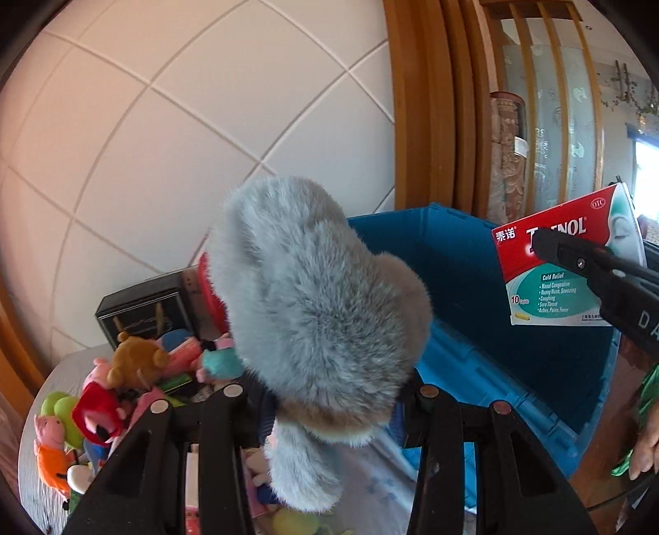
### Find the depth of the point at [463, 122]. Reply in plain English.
The distance between the lens and the point at [463, 122] is 69.1 cm.

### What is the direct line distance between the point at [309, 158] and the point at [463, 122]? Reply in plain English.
The direct distance between the point at [309, 158] and the point at [463, 122] works out to 58.3 cm.

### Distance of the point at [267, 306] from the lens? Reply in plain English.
The depth at the point at [267, 306] is 7.7 cm.

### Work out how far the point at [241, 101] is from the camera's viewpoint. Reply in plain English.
The depth of the point at [241, 101] is 53.6 cm.

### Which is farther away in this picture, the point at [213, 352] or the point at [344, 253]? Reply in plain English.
Checking the point at [213, 352] against the point at [344, 253], the farther from the camera turns out to be the point at [213, 352].

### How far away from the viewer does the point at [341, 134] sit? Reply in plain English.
The estimated depth of the point at [341, 134] from the camera is 69.9 cm.

